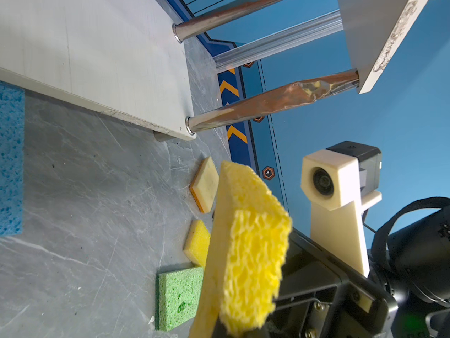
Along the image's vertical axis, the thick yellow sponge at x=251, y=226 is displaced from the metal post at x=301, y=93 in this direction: down.
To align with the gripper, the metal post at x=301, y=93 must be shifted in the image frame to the left.
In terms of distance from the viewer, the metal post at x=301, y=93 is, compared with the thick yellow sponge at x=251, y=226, farther.
